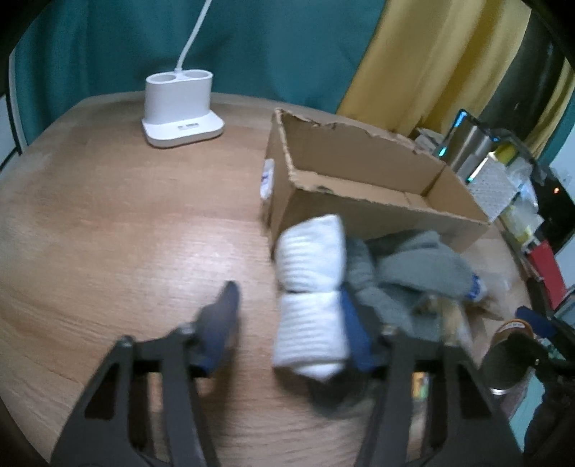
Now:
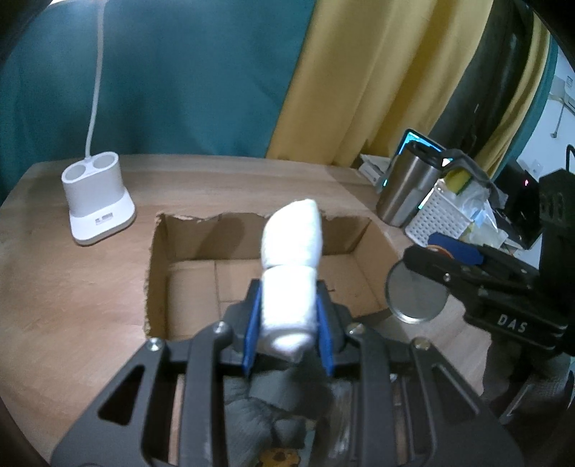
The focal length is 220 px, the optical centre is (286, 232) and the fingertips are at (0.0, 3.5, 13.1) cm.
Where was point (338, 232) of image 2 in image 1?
[421, 169]
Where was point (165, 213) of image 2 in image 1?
[283, 111]
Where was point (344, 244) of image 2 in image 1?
[422, 184]
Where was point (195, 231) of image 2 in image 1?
[309, 135]
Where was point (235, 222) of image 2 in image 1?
[345, 136]
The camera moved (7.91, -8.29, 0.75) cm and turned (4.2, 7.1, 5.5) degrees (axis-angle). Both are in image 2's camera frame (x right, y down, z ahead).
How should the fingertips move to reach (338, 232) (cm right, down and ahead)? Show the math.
Match in image 1: (421, 169)
Lens distortion: too large to triangulate
Estimated depth ≈ 27.2 cm
Right of the camera ≈ 6.6 cm
Down from the camera ≈ -0.1 cm
Offset = (right, down, depth) - fingertips = (6.6, -0.1, 27.2) - (0.0, 3.5, 13.1) = (6.6, -3.6, 14.1) cm
Between the fingers? no
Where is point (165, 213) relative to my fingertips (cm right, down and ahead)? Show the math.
Match in image 1: (283, 111)
Lens distortion: too large to triangulate
Estimated depth ≈ 18.6 cm
Right of the camera ≈ -11.5 cm
Down from the camera ≈ -1.8 cm
Offset = (right, down, depth) - fingertips = (-11.5, -1.8, 18.6) - (0.0, 3.5, 13.1) = (-11.5, -5.3, 5.5) cm
Between the fingers? no
